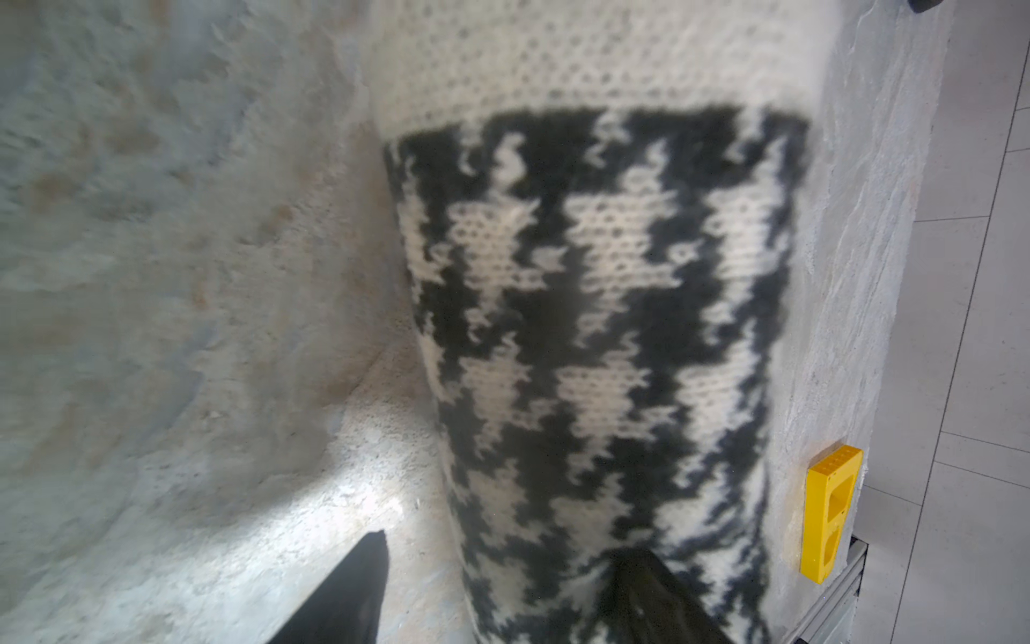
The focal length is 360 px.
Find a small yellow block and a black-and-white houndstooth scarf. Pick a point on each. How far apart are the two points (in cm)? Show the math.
Small yellow block: at (831, 481), depth ≈ 33.5 cm
Black-and-white houndstooth scarf: at (595, 159), depth ≈ 5.9 cm
Offset across the image ≈ 33.1 cm
Depth offset = 33.5 - 5.9 = 27.6 cm
Straight-line distance = √(offset across the image² + depth offset²) = √(33.1² + 27.6²) = 43.1 cm
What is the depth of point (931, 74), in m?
0.34
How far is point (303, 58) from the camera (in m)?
0.09
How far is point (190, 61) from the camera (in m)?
0.08
